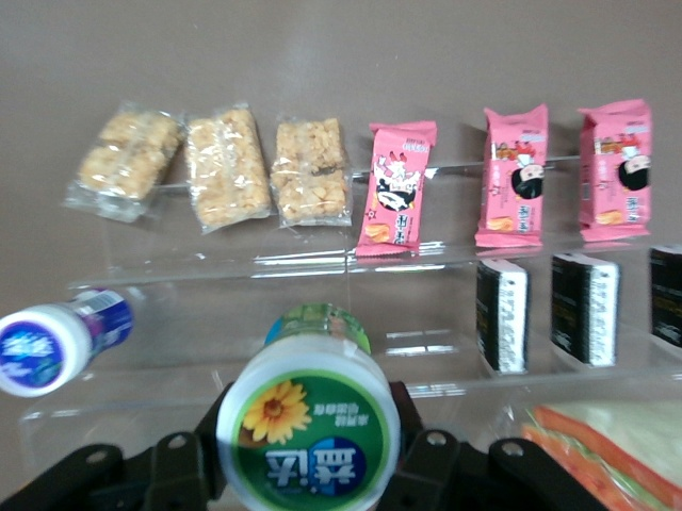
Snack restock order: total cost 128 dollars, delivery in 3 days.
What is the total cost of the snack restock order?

The total cost is 128 dollars.

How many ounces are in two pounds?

There are 32 ounces in two pounds.

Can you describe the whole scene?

A clear tiered rack sits on a plain greyish surface and holds rows of small packaged items. Crispy-looking bars and pink packets are on the top row, with small black and white boxes and round-lidded containers below. A sandwich is at the lower right, and black gripper parts reach in from the bottom.

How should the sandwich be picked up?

Gently, without squeezing it.

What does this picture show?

It shows packaged snacks and small containers arranged on a clear plastic stepped rack, with a black gripper at the bottom edge.

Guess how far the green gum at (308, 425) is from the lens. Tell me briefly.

0.118 meters.

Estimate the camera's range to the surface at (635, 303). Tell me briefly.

About 0.393 meters.

